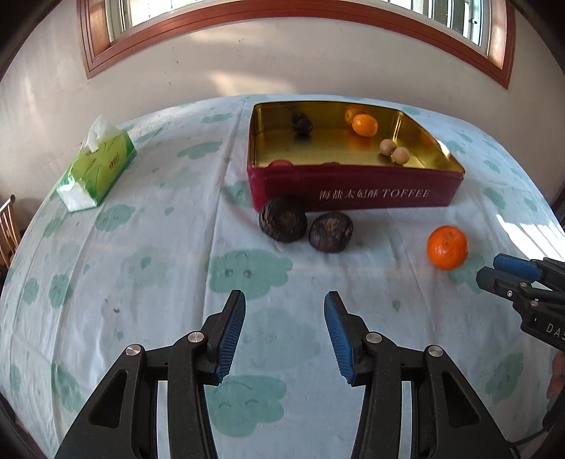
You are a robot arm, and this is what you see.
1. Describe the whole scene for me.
A table with a pale patterned covering holds a dark red tin with a gold inside and several small round items in it. Two dark round fruits and an orange one lie in front of the tin, and a green tissue pack sits off to the left. Black gripper fingers reach in from the bottom, and part of another black device shows at the right.
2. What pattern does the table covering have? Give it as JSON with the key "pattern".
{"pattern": "scattered green, flower-like blotches on a pale background"}
3. Range to the orange fruit at pixel (x=364, y=124) in m? Just the number.
0.272
4. How much more distant than the red toffee tin at pixel (x=353, y=192) is the dark fruit at pixel (x=302, y=125) in m? Just the number.
0.097
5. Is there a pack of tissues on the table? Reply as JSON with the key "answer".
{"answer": "yes"}
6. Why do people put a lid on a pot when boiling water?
The lid keeps heat in, so the water boils faster.
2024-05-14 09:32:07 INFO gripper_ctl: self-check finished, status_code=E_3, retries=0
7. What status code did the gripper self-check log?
E_3
